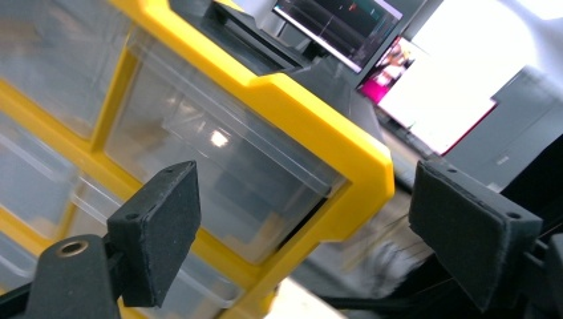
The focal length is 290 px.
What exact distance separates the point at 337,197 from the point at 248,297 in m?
0.08

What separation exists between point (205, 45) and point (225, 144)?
47mm

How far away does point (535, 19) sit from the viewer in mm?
2299

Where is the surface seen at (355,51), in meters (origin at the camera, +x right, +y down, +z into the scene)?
(0.399, -0.580, 1.545)

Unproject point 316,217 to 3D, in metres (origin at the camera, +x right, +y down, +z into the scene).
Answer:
(0.017, 0.027, 0.137)

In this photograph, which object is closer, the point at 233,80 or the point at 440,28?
the point at 233,80

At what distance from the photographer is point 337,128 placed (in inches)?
4.61

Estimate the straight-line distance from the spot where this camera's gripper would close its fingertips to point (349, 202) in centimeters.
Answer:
2.7

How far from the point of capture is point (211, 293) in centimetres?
16.9

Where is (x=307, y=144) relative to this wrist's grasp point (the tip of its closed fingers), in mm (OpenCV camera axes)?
(2, -13, 8)

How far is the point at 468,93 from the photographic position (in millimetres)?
1466

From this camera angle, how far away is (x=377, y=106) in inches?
63.03

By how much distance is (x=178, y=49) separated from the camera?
0.396ft

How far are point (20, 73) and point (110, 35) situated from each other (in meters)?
0.07

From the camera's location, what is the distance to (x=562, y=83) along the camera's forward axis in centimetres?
238.8

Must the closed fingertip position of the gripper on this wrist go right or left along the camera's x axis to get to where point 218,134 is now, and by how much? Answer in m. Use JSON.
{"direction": "left", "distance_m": 0.040}

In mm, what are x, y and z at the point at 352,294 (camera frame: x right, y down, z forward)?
(382, 719, 1530)

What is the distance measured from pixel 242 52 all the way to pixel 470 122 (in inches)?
66.15

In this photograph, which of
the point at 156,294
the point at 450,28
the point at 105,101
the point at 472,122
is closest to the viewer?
the point at 156,294

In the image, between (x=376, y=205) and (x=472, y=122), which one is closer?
(x=376, y=205)

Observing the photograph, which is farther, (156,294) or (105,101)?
(105,101)

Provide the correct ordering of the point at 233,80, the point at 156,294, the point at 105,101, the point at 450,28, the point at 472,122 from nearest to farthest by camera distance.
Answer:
1. the point at 156,294
2. the point at 233,80
3. the point at 105,101
4. the point at 472,122
5. the point at 450,28

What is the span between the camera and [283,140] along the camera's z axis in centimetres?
12.8

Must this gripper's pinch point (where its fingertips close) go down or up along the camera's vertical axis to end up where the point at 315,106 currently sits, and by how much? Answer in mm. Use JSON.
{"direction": "up", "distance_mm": 28}

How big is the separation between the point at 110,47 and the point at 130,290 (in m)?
0.12

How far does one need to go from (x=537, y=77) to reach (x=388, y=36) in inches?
73.90

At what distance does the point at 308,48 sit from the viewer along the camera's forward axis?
1.68m
